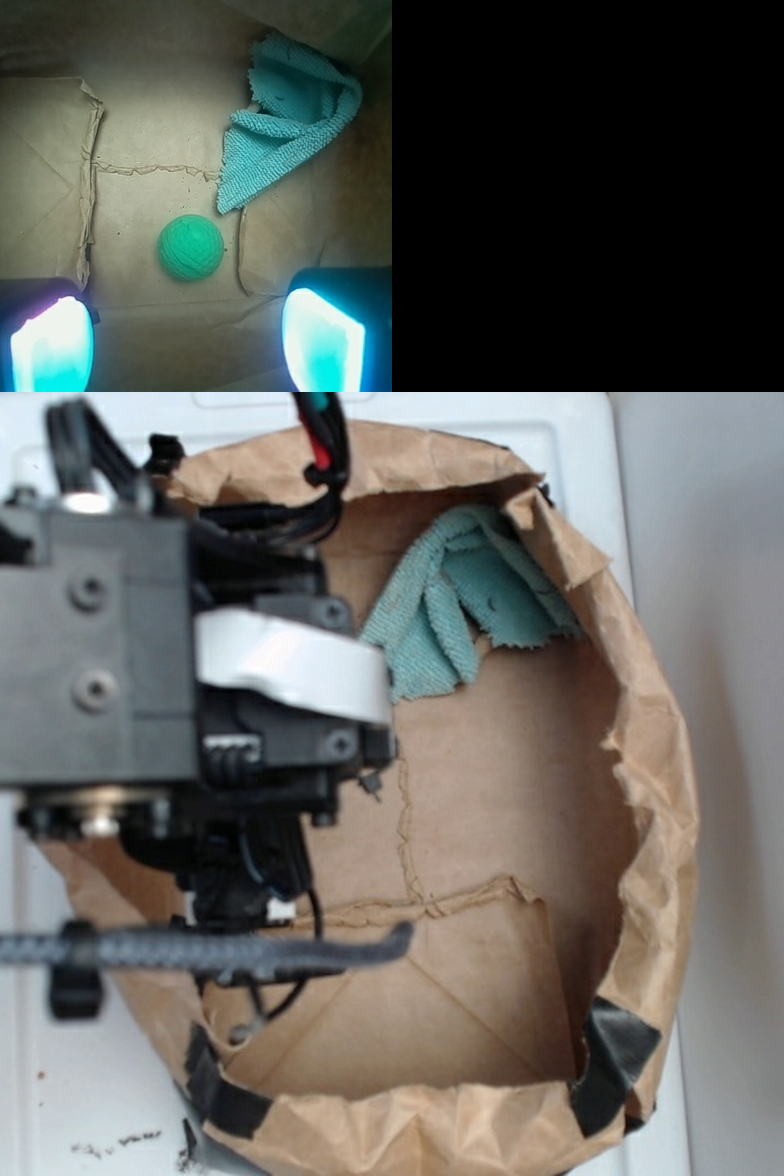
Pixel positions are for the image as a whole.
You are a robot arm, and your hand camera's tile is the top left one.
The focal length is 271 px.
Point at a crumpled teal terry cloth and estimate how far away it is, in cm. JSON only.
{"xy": [287, 122], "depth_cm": 16.3}
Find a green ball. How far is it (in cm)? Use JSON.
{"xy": [190, 247], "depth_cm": 15.6}
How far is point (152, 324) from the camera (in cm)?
17.9
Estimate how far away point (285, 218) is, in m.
0.195
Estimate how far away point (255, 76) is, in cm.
17.8
